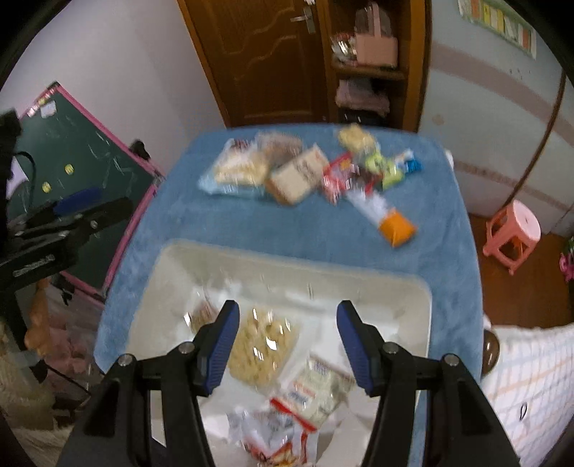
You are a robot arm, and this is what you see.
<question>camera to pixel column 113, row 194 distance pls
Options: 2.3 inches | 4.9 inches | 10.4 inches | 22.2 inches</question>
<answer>22.2 inches</answer>
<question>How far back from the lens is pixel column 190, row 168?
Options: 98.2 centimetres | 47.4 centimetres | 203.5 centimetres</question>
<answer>47.4 centimetres</answer>
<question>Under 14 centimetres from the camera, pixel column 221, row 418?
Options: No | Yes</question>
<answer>No</answer>
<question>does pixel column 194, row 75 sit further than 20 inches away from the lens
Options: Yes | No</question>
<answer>Yes</answer>
